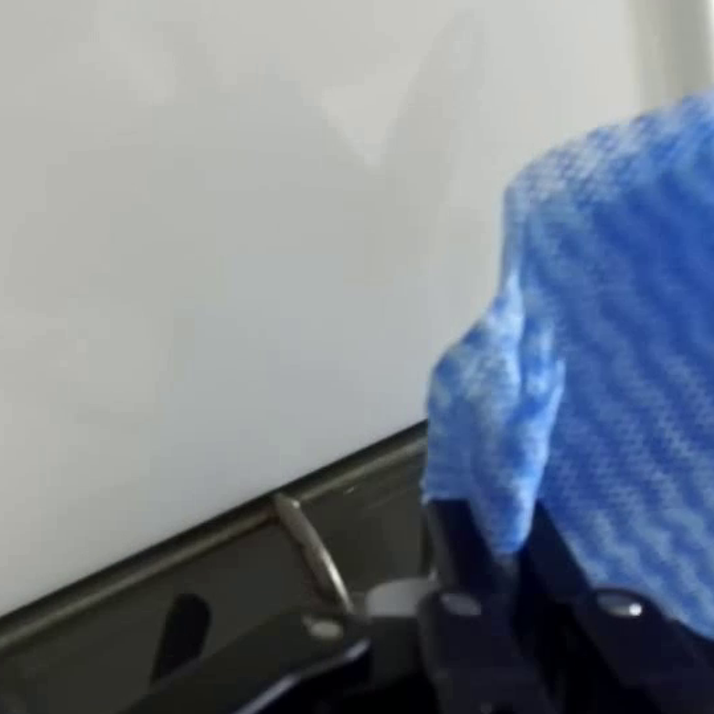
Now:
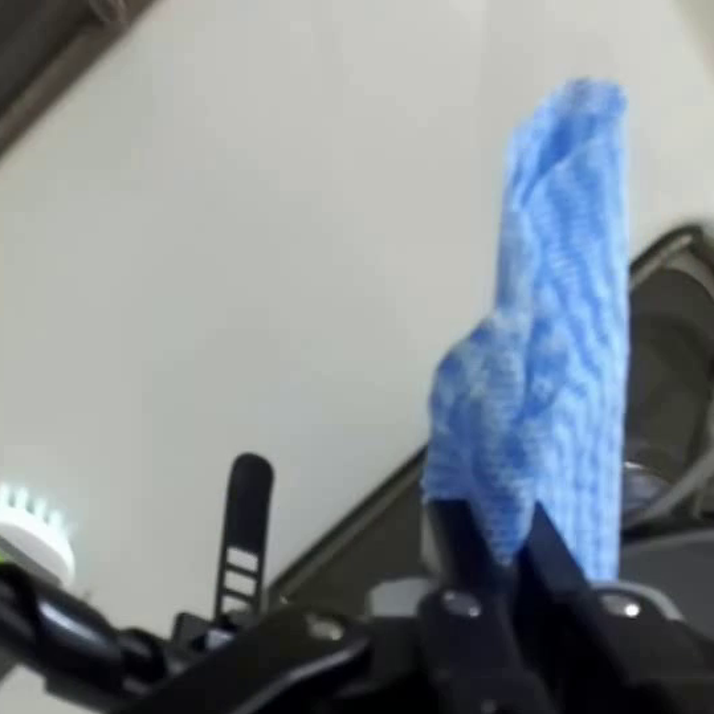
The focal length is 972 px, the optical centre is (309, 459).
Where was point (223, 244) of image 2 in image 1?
[39, 138]
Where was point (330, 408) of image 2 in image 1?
[109, 420]
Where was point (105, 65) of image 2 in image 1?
out of view
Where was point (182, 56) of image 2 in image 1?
out of view
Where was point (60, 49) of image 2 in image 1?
out of view
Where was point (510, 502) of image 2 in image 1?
moved
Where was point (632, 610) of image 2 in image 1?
on the gripper
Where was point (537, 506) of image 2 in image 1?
moved
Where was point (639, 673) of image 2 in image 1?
on the gripper
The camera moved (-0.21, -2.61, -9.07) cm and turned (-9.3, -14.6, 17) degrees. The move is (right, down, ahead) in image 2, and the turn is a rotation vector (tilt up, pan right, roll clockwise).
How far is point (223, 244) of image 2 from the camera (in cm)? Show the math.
Match in image 1: (39, 138)
Lens distortion: small
Without the rotation = (39, 138) rotated by (9.3, 14.6, -17) degrees = (176, 35)
Parallax in y = 35 − 244 = -209 px
Pixels from centre = 35 − 459 = -424 px
Depth = (focal length × move down − pixels from centre × move ahead) / parallax = (972 × (-2.61) − (-424) × (-9.07)) / (-209) = (-2536.92 − 3845.68) / (-209) = -6382.6 / (-209) = 30.5 cm
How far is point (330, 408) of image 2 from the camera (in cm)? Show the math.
Match in image 1: (109, 420)
Lens distortion: small
Without the rotation = (109, 420) rotated by (9.3, 14.6, -17) degrees = (329, 287)
Parallax in y = 287 − 408 = -121 px
Pixels from centre = 287 − 459 = -172 px
Depth = (focal length × move down − pixels from centre × move ahead) / parallax = (972 × (-2.61) − (-172) × (-9.07)) / (-121) = (-2536.92 − 1560.04) / (-121) = -4096.96 / (-121) = 33.9 cm
